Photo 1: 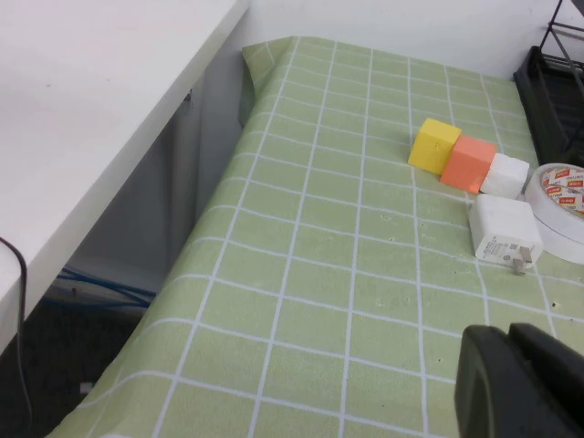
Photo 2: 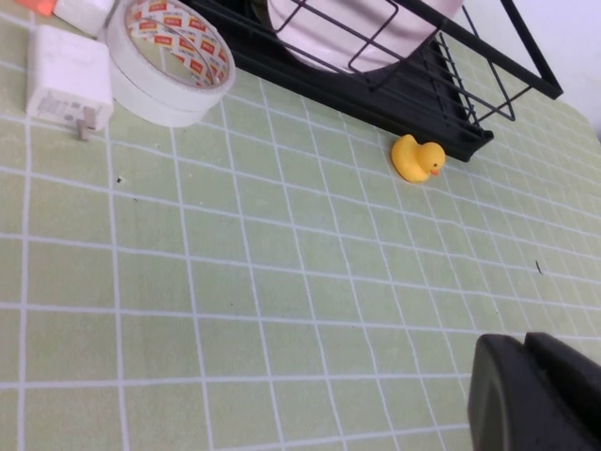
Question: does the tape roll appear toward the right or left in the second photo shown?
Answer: Left.

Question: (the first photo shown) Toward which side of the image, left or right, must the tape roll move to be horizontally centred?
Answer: Left.

